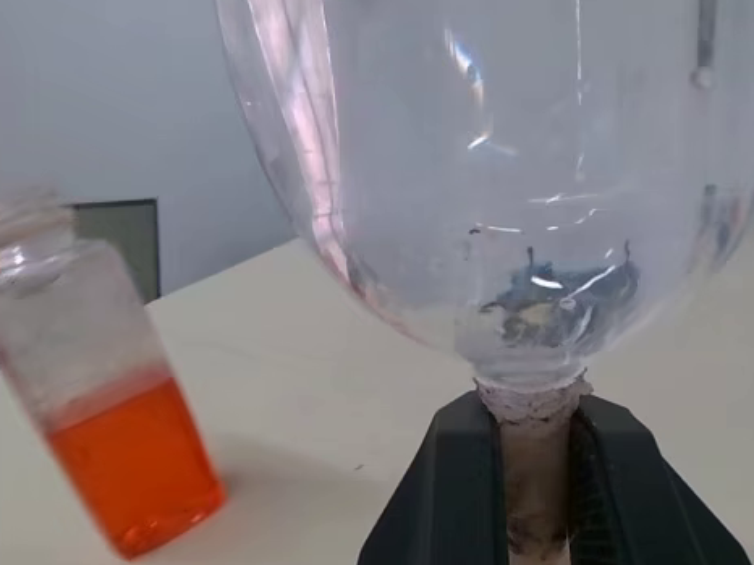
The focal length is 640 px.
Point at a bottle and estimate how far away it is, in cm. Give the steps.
Pixel: (52, 303)
Opposite edges: (3, 203), (171, 538)
Size in the image = sqrt((171 - 3)^2 + (538 - 203)^2) = 375 px
Physical size ≈ 16.3 cm
Distance from the camera = focal length * physical size / size in the image = 640 * 16.3 / 375 = 27.8 cm
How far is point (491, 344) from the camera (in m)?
0.08
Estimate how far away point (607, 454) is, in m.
0.07
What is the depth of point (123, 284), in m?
0.29
